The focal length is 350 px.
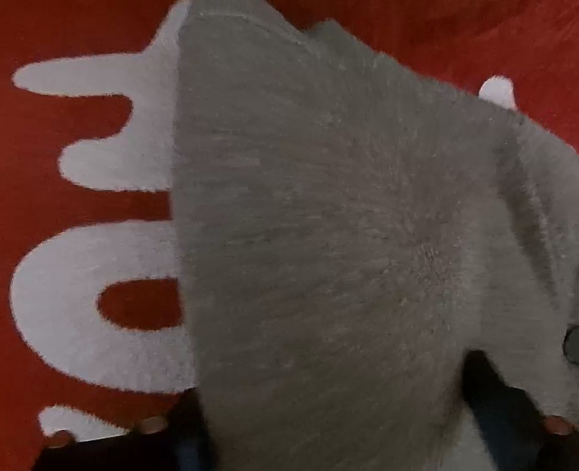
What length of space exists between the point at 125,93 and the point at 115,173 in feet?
0.131

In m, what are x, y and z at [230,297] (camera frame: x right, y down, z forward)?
(-0.016, 0.016, 0.091)

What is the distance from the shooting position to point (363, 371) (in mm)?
93

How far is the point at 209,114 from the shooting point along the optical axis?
102mm

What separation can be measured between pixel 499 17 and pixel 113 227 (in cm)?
20.7

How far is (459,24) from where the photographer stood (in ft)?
0.478

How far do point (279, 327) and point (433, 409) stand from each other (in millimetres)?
58

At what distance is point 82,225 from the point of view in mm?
128

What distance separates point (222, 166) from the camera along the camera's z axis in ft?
0.324

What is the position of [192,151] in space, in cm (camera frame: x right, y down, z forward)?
(-3.0, -2.5, 10.1)

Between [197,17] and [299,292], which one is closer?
[299,292]

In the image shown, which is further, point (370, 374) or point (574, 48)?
point (574, 48)

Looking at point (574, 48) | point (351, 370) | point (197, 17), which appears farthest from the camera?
point (574, 48)

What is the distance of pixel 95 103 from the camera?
13.9 cm

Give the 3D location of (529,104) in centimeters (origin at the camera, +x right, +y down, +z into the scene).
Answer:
(17.6, -10.5, 20.8)

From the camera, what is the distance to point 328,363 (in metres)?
0.092

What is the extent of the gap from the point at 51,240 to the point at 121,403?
0.232 feet

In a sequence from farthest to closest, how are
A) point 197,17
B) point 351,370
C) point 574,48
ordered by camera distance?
point 574,48
point 197,17
point 351,370

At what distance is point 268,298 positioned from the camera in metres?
0.092

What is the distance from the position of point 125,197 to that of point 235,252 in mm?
70

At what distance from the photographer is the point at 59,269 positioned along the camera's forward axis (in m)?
0.122

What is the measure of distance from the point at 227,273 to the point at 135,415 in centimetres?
7.9

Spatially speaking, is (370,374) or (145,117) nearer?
(370,374)
